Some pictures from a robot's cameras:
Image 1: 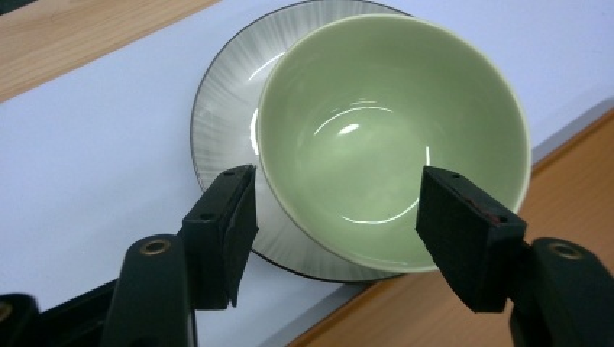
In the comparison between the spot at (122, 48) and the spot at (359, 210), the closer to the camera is the spot at (359, 210).
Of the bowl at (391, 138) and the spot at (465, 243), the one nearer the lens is the spot at (465, 243).
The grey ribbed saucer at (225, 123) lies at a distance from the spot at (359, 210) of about 10.0 centimetres.
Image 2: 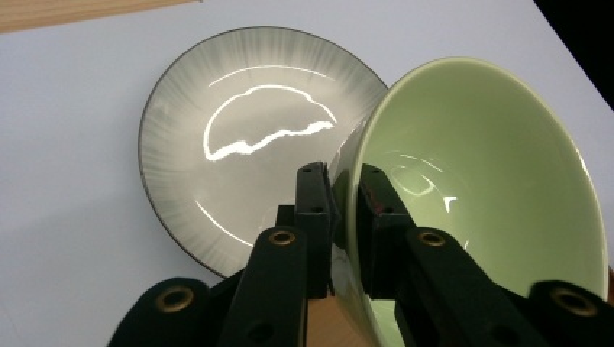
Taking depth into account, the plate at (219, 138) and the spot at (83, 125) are 8.2 centimetres apart.
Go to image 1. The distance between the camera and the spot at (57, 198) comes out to 19.3 centimetres.
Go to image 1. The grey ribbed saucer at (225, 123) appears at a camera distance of 19.9 centimetres.
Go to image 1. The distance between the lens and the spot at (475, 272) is 7.5 centimetres.
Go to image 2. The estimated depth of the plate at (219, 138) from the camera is 21.3 centimetres.
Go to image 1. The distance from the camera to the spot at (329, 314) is 16.9 centimetres.
